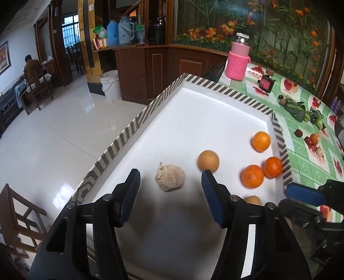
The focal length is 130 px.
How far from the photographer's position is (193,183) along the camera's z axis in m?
0.146

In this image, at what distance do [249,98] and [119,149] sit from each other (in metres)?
0.266

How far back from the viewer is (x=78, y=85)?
7.132 ft

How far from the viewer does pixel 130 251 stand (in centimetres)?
9.1

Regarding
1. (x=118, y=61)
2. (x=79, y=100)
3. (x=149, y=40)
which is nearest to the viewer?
(x=149, y=40)

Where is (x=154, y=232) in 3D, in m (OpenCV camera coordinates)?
(-0.015, 0.089, 0.107)

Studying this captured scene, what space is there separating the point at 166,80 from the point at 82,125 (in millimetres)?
1128

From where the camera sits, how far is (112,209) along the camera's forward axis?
6.8 cm

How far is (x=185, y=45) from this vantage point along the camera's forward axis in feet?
3.443

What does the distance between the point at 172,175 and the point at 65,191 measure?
114.6 centimetres

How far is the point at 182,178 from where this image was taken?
134 millimetres

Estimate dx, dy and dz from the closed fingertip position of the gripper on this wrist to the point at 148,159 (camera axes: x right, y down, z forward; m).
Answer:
(-0.027, -0.011, 0.028)

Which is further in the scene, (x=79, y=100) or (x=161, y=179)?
(x=79, y=100)

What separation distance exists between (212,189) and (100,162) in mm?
101

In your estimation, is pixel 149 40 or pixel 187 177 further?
pixel 149 40

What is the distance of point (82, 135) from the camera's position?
3.951 feet

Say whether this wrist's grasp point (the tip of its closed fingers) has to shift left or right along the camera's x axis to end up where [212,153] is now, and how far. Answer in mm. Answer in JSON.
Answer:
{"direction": "right", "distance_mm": 49}

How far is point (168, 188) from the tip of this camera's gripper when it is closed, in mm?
13

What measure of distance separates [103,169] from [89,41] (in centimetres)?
204.1

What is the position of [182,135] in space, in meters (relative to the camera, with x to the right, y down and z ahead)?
(0.018, -0.009, 0.193)

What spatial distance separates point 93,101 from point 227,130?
1994mm

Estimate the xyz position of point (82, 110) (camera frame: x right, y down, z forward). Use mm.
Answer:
(-1229, -421, 1521)

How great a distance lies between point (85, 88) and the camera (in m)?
1.998

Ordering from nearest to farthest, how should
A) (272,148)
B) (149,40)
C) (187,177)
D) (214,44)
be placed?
(187,177), (272,148), (214,44), (149,40)

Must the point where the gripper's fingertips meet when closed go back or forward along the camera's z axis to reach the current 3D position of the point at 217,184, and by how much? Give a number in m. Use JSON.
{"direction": "back", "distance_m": 0.038}

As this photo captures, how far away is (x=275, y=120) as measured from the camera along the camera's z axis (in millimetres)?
208

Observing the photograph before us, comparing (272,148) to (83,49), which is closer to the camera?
(272,148)
